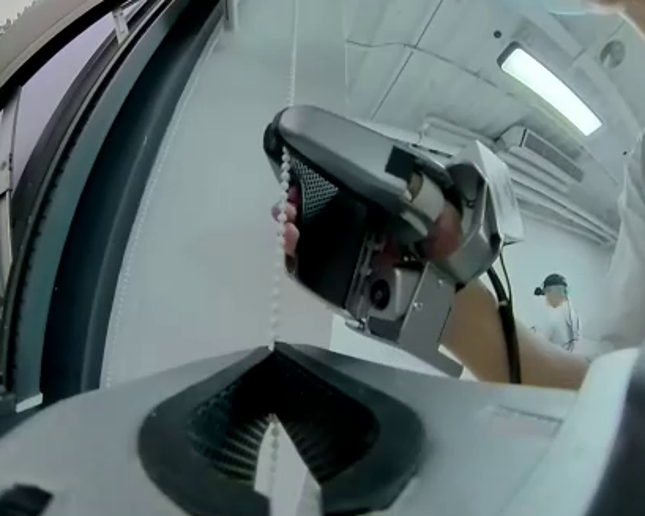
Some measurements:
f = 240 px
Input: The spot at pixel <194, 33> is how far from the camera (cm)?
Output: Estimated at 22.3 cm.
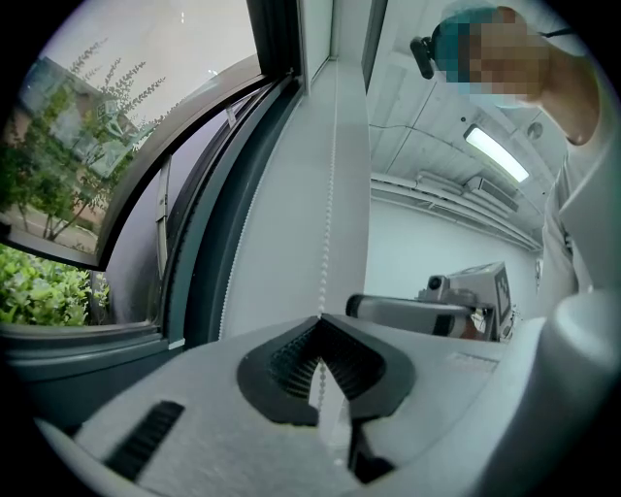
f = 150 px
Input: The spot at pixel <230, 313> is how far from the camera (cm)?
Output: Estimated at 22.4 cm.
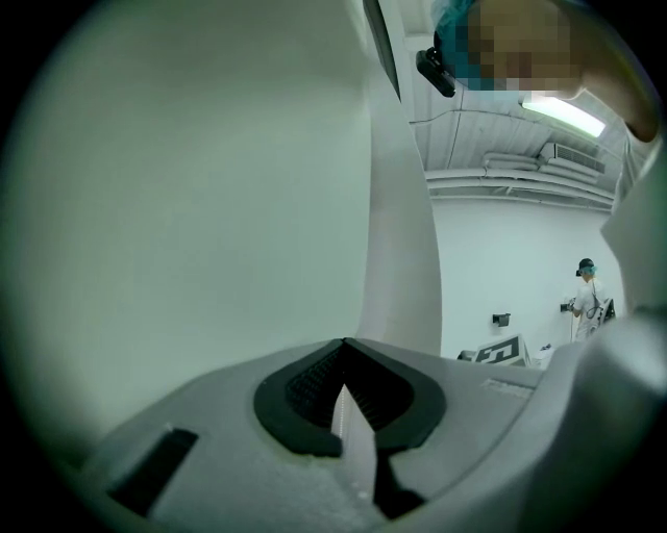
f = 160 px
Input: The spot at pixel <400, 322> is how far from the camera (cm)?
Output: Estimated at 27.3 cm.
